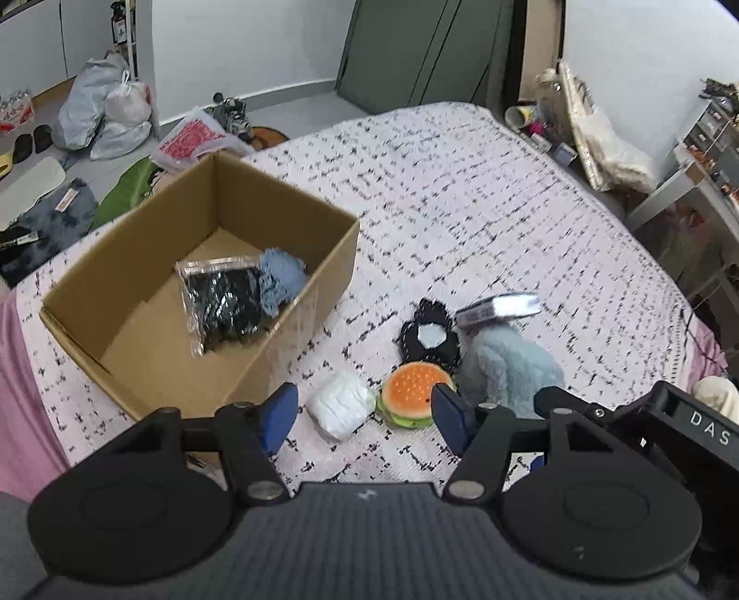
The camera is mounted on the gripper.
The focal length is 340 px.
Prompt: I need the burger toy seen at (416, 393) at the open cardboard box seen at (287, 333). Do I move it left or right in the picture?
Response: left

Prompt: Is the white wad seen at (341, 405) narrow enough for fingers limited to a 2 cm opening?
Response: no

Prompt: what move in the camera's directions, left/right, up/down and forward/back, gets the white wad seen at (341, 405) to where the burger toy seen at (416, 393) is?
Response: 5.5 cm to the right, 0.6 cm up, 1.0 cm forward

